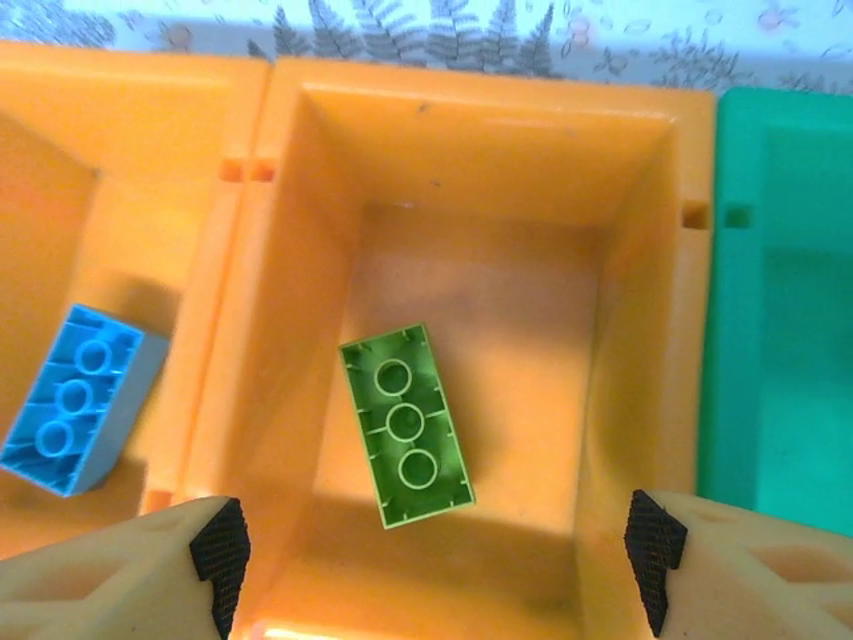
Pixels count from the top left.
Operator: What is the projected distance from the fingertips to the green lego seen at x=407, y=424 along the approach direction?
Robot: 0.077 metres.
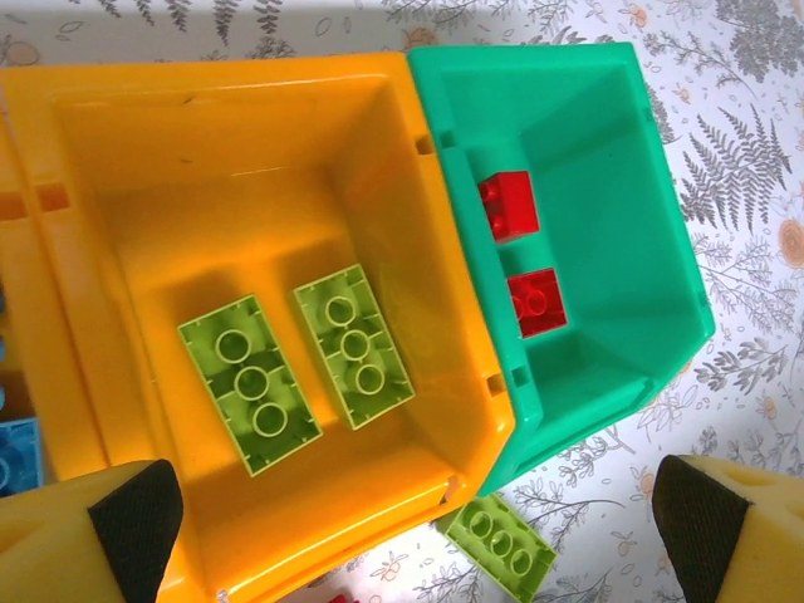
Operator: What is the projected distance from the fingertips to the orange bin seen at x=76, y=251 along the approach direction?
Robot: 0.048 metres.
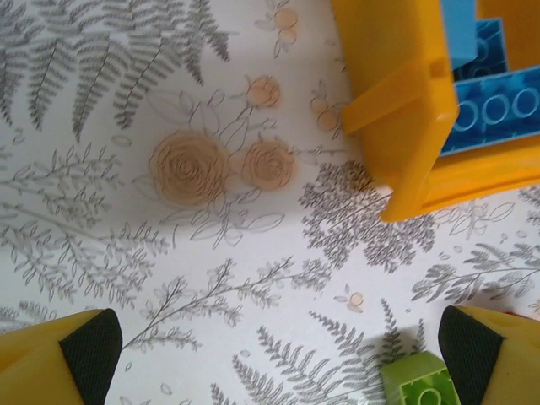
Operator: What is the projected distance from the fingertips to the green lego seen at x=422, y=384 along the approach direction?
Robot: 0.043 metres.
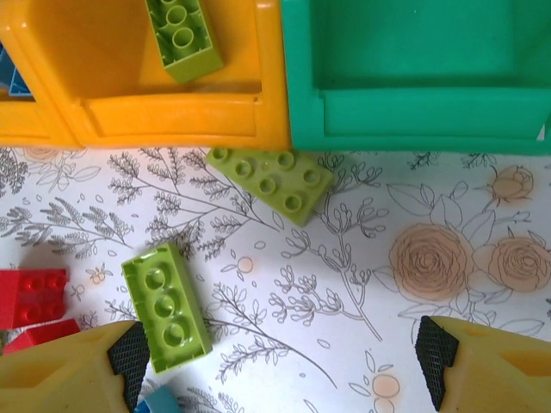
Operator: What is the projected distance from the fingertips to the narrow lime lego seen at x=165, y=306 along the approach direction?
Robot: 0.077 metres.
